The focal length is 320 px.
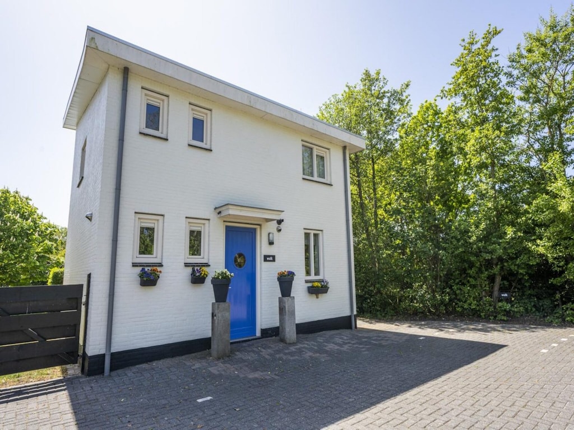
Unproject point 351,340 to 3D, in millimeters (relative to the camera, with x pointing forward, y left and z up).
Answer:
(7570, -1545, -2990)

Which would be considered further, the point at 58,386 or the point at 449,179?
the point at 449,179

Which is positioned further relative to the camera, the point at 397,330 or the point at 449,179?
the point at 449,179

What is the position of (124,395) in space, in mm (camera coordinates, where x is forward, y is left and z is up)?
(4293, 2204, -2439)

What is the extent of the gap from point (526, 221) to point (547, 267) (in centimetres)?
180

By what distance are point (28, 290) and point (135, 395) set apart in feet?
8.38

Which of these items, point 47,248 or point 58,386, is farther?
point 47,248

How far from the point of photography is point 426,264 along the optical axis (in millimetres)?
11375

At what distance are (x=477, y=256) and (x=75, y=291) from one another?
11169 mm

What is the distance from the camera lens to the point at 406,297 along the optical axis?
11.5 metres

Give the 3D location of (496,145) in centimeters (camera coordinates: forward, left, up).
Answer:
(1055, -699, 232)

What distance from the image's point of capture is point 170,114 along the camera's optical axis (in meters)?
6.61

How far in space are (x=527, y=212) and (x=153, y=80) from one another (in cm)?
1108

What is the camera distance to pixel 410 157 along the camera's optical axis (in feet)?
40.5

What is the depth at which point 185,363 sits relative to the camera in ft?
18.1

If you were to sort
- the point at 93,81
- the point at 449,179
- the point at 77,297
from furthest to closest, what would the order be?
1. the point at 449,179
2. the point at 93,81
3. the point at 77,297

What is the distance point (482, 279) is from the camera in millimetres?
10383

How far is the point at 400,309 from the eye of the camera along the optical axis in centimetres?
1162

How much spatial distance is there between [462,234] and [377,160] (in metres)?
5.39

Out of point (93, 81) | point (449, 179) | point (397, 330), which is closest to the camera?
point (93, 81)

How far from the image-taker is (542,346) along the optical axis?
21.8ft

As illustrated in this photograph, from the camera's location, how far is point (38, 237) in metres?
14.4

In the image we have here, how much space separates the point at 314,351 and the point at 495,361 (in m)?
3.25
